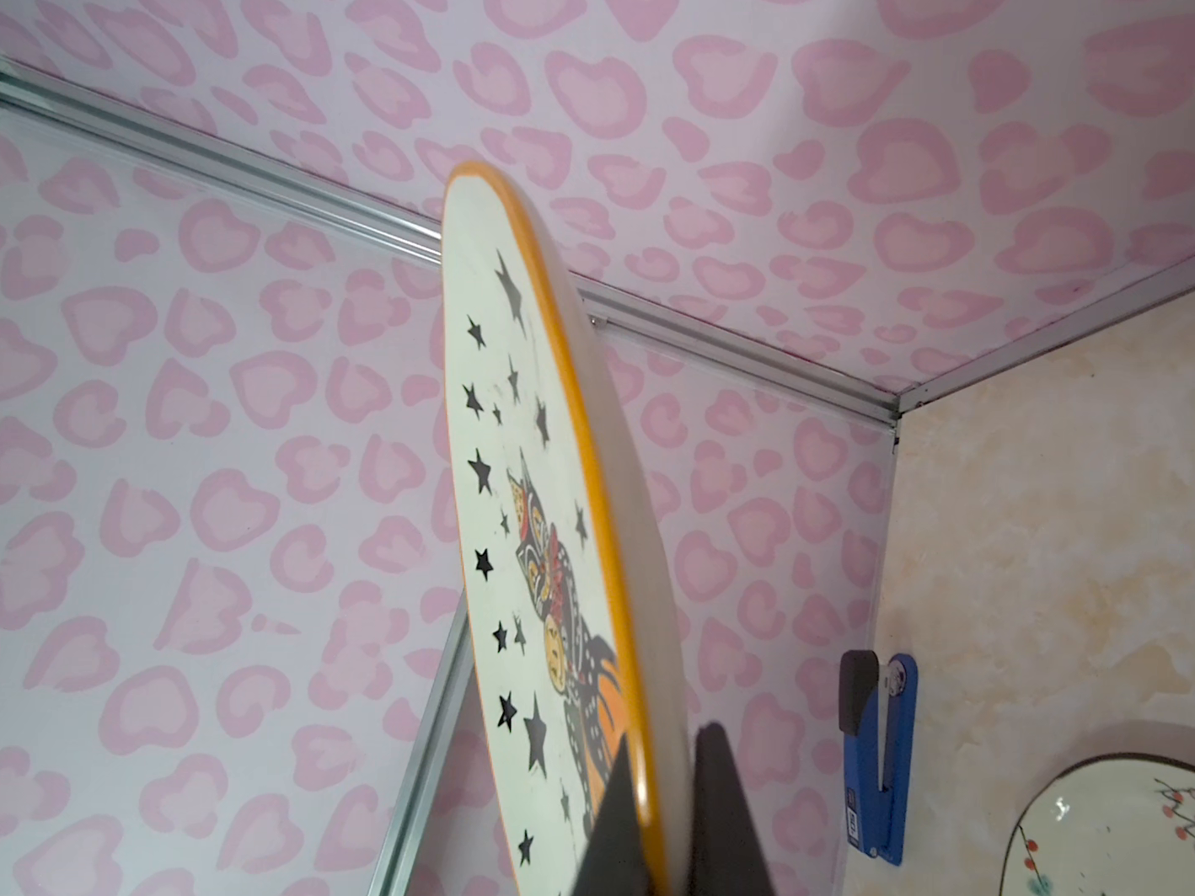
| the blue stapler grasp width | 5.7 cm. |
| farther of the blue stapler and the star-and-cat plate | The blue stapler. |
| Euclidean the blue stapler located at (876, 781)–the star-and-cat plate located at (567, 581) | 44.8 cm. |
